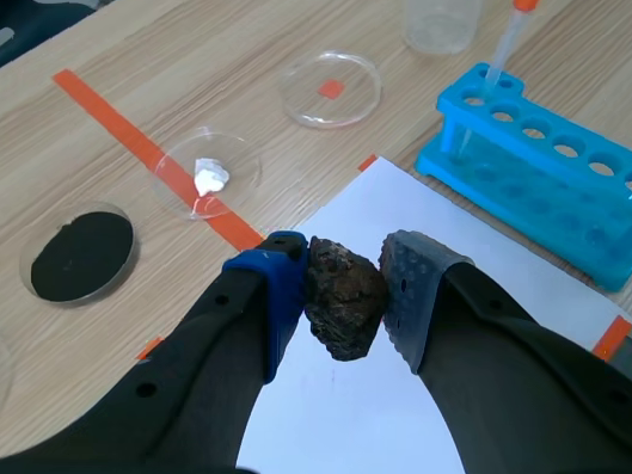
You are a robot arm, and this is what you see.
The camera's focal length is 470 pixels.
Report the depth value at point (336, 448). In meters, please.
0.268
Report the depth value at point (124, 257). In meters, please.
0.346
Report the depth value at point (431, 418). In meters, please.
0.273
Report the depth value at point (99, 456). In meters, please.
0.061
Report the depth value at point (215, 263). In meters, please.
0.342
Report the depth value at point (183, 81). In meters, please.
0.454
